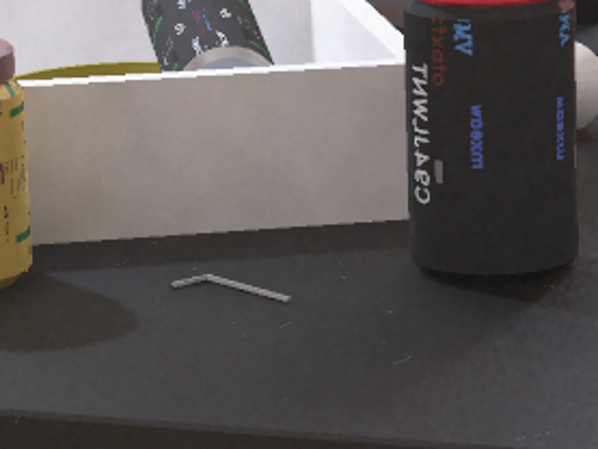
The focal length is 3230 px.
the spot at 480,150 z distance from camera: 1.39 metres
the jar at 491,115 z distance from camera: 1.38 metres
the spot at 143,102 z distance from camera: 1.50 metres
